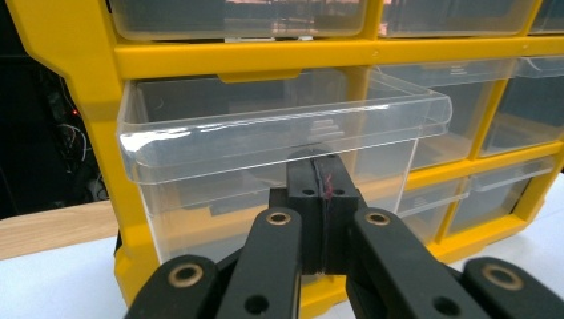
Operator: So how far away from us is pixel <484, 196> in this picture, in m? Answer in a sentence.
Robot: Along the camera's viewing axis, pixel <484, 196> is 0.29 m out.
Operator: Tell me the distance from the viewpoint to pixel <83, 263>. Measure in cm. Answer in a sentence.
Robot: In this image, the depth of pixel <83, 263> is roughly 28 cm.
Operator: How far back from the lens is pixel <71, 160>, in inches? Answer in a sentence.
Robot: Measured from the camera, pixel <71, 160> is 58 in away.
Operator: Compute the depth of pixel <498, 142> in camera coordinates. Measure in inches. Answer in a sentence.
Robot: From the lens, pixel <498, 142> is about 10 in away.
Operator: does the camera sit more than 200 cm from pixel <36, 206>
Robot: no
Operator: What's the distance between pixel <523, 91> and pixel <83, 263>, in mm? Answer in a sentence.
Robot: The direct distance between pixel <523, 91> and pixel <83, 263> works out to 419 mm.
